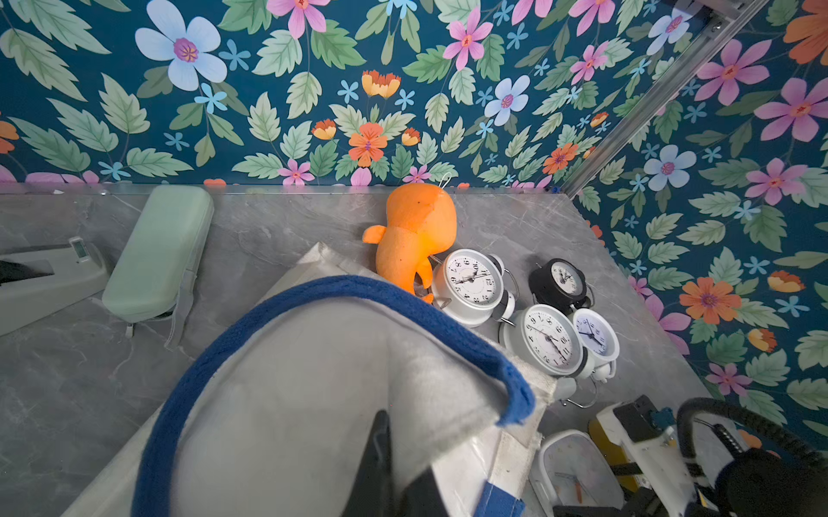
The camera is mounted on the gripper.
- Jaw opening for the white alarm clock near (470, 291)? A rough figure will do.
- 12 cm
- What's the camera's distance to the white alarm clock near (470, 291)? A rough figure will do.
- 44 cm
